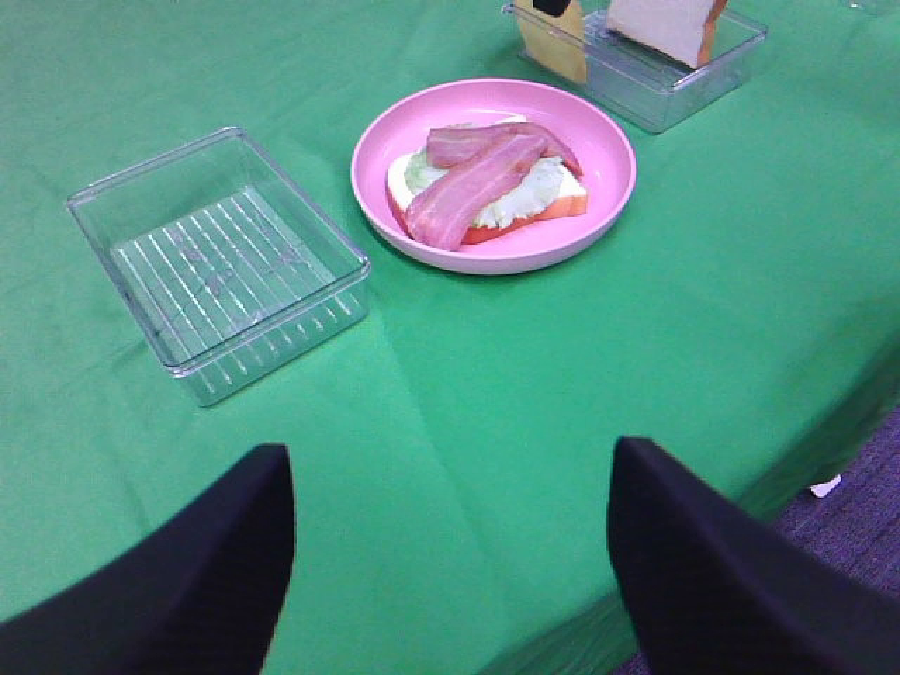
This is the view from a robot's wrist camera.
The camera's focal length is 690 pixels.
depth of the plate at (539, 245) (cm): 49.2
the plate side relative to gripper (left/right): right
